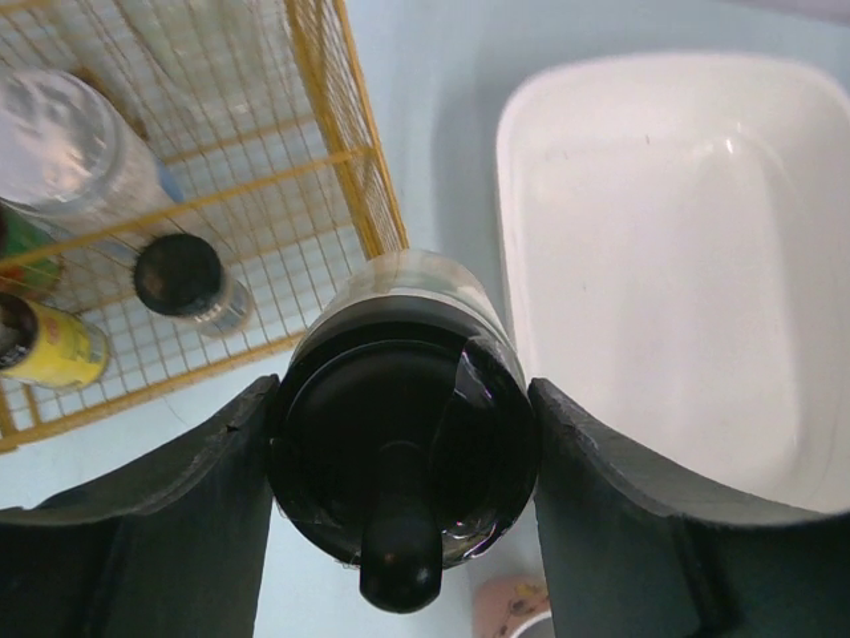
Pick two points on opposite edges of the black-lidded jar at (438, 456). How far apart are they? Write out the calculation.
Actual size ≈ 6.2 cm
Opposite edges: (310, 328), (509, 527)
Size in pixels = √((509 - 310)² + (527 - 328)²) = 281 px
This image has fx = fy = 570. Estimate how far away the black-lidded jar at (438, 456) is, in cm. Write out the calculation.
Distance from the camera = focal length × actual size / size in pixels = 570 × 6.2 / 281 = 12.6 cm
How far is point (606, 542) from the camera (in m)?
0.09
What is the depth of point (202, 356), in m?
0.40
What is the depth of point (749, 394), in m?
0.46
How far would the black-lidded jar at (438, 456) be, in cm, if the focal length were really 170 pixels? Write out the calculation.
Distance from the camera = focal length × actual size / size in pixels = 170 × 6.2 / 281 = 3.8 cm
